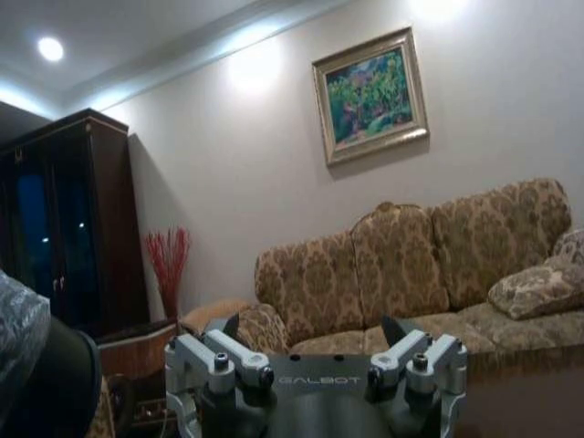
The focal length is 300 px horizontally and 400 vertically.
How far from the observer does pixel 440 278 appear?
186.2 centimetres

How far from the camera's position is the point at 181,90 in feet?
8.871

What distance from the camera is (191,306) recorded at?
8.499ft

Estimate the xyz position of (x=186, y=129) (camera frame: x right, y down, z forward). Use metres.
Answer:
(-0.968, -0.647, 2.678)

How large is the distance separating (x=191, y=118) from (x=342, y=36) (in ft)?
4.638

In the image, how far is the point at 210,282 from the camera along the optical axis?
256.5 centimetres

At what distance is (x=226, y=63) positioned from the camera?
260.9 cm

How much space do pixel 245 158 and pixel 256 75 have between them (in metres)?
0.544

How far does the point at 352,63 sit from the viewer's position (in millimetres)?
2346

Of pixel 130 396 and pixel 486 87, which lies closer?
pixel 130 396

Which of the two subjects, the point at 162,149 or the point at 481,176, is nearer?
the point at 481,176

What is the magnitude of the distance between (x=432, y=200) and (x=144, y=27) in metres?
2.560

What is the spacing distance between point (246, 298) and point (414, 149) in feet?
5.274

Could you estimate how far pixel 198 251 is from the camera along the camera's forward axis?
2.604 metres

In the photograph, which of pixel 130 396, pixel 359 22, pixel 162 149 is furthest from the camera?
pixel 162 149

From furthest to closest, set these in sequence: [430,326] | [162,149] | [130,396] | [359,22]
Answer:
1. [162,149]
2. [359,22]
3. [430,326]
4. [130,396]

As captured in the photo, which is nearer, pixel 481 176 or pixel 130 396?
pixel 130 396

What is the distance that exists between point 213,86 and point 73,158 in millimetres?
1225

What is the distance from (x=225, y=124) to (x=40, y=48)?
5.075ft

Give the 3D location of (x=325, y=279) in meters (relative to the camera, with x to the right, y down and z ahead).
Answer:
(0.216, 0.284, 2.043)

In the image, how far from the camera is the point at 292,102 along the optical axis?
2467 millimetres

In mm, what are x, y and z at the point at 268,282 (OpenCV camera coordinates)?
(-180, 311, 2133)

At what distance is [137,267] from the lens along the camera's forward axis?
2636mm
